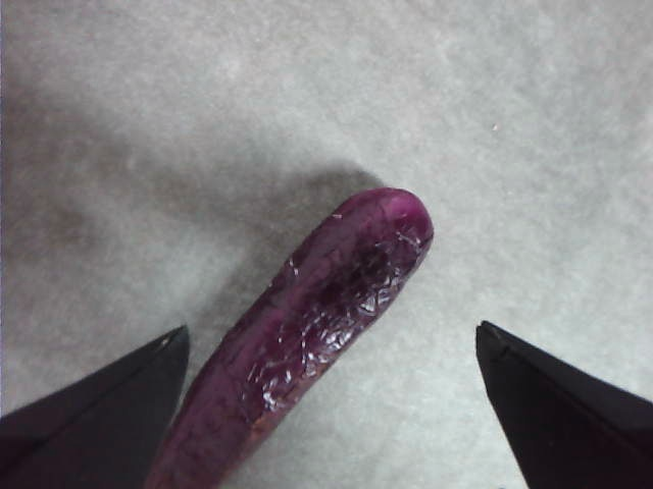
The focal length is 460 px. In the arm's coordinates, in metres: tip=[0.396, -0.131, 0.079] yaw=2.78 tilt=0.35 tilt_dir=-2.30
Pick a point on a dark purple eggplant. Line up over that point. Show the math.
Dark purple eggplant: pixel (352, 265)
Spot straight below the gripper: (322, 317)
Error right in the image: about 0.011 m
Error up in the image: about 0.019 m
Image right, in the arm's axes = (cos(yaw), sin(yaw)) = (cos(2.78), sin(2.78)) = (-0.935, 0.354)
Image up, in the arm's axes = (-sin(yaw), cos(yaw)) = (-0.354, -0.935)
Move = error right * image right + error up * image up = 0.011 * (-0.935, 0.354) + 0.019 * (-0.354, -0.935) = (-0.017, -0.014) m
Target = tip + move = (0.396, -0.131) + (-0.017, -0.014) = (0.379, -0.145) m
Length of the move = sqrt((-0.017)^2 + (-0.014)^2) = 0.022 m
Lined up before moving (within 0.02 m)? 0.022 >= 0.02, so no
